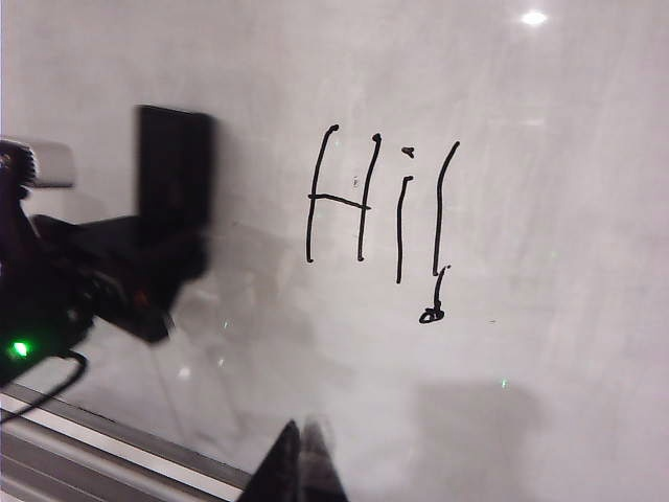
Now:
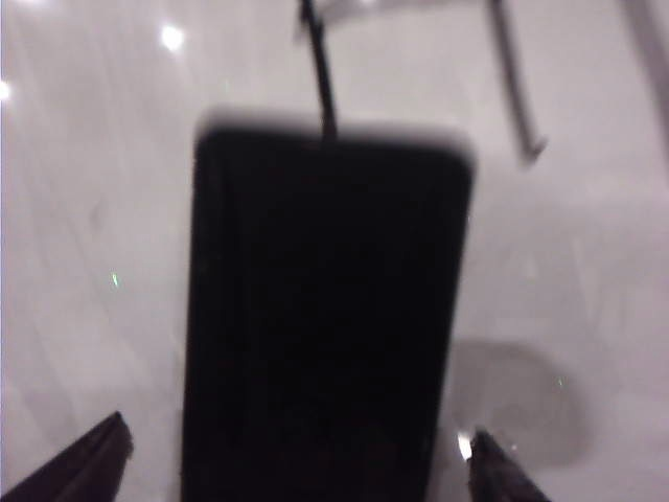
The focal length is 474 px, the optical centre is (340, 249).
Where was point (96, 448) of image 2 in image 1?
on the gripper
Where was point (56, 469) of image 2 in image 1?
on the gripper
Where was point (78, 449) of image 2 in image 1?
on the gripper
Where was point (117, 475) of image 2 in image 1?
on the gripper
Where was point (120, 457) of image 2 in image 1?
on the gripper
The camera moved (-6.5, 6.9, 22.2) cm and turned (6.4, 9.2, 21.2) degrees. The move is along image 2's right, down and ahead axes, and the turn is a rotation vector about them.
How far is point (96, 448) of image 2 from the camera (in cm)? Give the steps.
Match in image 1: it moves with the camera, so can't triangulate
Estimated depth ≈ 8.3 cm
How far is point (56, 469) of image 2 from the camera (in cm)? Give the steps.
Match in image 1: it moves with the camera, so can't triangulate
Estimated depth ≈ 7.7 cm
